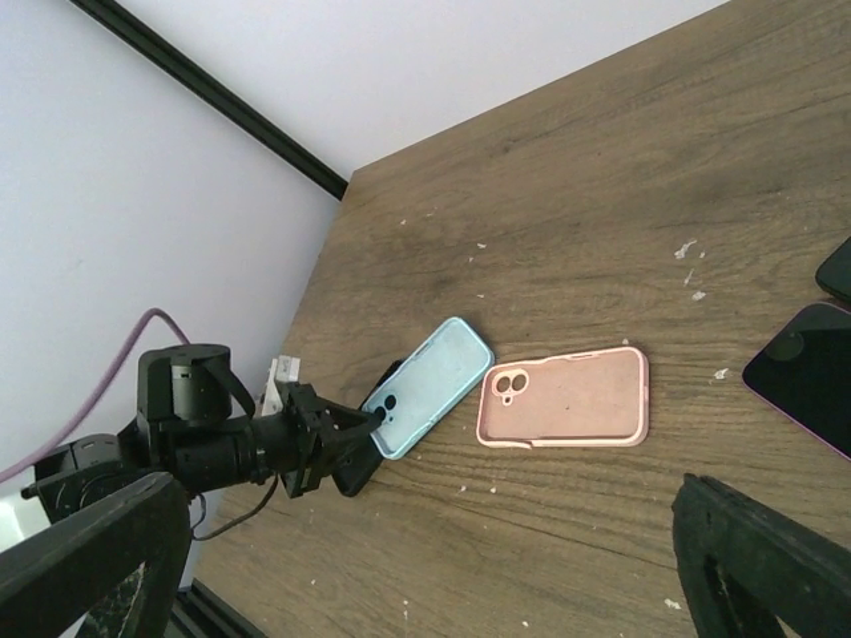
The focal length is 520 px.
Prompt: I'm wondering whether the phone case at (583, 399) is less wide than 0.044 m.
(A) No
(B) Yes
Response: A

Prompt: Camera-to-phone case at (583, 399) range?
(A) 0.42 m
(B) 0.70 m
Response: A

